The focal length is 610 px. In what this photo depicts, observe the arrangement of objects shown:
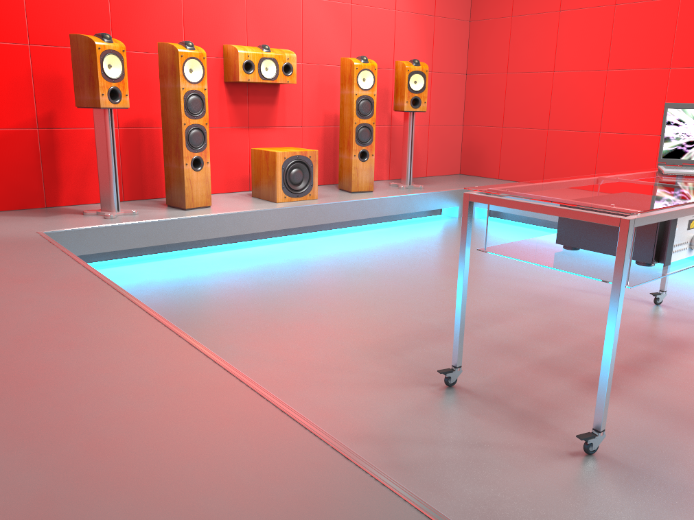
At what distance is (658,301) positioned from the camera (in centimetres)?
303

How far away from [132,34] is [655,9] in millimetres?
3842

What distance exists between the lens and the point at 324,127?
17.0 ft

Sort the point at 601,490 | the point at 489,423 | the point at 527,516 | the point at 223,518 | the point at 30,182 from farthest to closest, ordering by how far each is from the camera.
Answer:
the point at 30,182 → the point at 489,423 → the point at 601,490 → the point at 527,516 → the point at 223,518

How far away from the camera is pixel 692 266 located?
1.88 m

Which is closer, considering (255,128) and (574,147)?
(255,128)

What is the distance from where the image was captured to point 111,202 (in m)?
3.70

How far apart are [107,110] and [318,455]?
9.75 feet

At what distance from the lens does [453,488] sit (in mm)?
1549

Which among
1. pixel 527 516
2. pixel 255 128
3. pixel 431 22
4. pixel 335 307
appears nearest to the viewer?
pixel 527 516

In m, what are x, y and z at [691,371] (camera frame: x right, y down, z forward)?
(1.29, 0.42, 2.28)

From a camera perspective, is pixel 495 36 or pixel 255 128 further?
pixel 495 36

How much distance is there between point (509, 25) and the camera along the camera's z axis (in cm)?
565

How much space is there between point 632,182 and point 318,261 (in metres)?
1.98

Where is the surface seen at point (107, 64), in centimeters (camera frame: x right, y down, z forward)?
(-137, -112, 349)

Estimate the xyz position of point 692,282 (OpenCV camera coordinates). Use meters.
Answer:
(1.96, 0.13, 3.46)

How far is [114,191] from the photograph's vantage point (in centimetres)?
368

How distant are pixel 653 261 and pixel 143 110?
11.4 ft

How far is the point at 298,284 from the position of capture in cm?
326

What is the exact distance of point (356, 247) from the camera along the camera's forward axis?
411 centimetres

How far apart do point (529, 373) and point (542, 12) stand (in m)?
4.21

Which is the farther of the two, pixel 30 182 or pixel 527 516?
pixel 30 182

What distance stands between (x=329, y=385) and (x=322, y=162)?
11.1 feet
